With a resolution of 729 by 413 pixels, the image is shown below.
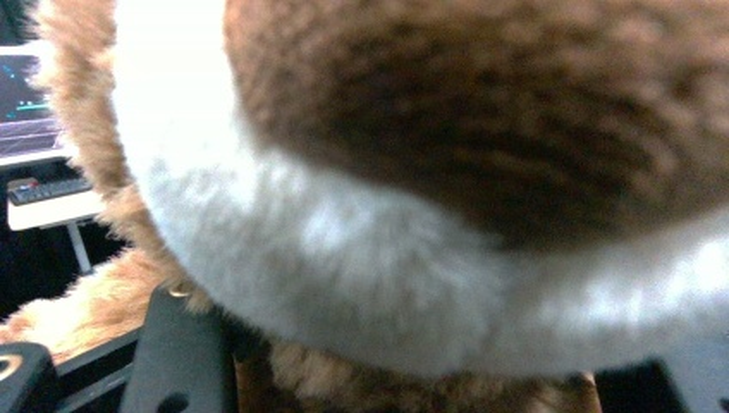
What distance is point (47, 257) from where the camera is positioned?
5.137ft

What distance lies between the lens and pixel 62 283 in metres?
1.617

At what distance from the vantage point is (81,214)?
105.6 centimetres

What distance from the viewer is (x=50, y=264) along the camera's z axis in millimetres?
1579

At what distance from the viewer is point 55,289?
161.0cm

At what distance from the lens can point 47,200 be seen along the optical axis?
111.7cm
